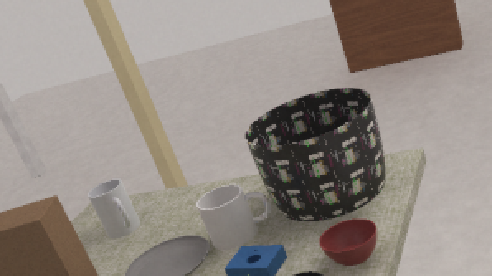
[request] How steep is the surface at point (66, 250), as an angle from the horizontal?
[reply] About 90 deg.
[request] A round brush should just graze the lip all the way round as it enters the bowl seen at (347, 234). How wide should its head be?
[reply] About 3 in.
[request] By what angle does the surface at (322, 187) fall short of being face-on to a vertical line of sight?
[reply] About 85 deg.
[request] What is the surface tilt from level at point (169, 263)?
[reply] About 0 deg.
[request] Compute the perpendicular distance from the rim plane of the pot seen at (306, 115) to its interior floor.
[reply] About 6 in.
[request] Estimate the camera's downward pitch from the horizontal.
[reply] About 19 deg.
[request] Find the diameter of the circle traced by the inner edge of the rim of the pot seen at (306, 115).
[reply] About 9 in.
